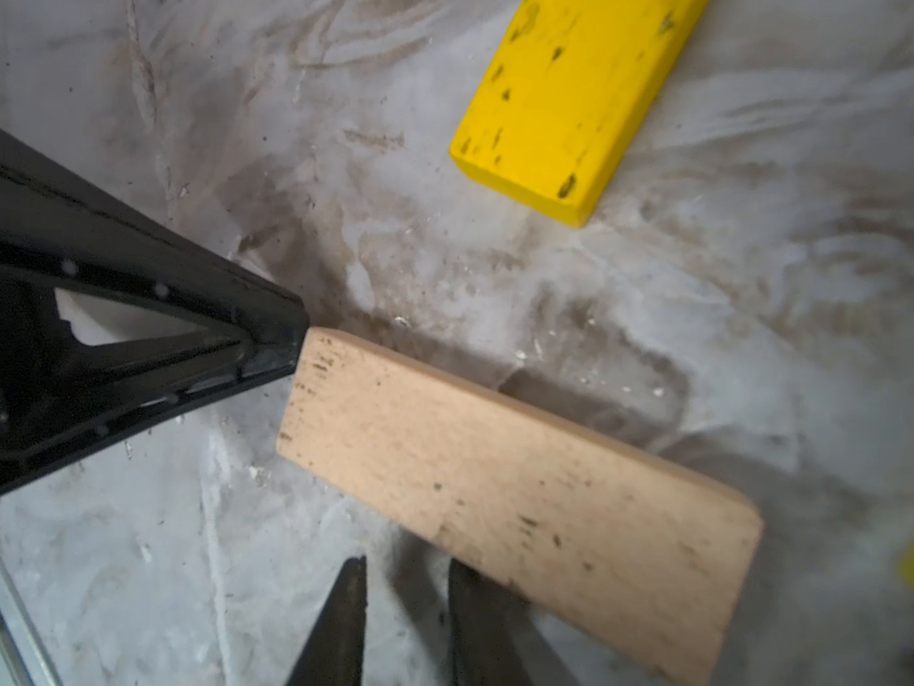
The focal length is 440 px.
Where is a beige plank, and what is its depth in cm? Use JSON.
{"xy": [616, 536], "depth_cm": 7.1}
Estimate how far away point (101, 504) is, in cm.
15.0
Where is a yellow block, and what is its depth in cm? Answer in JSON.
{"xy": [611, 7], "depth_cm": 7.9}
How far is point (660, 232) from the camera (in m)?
0.086
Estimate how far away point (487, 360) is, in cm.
9.8
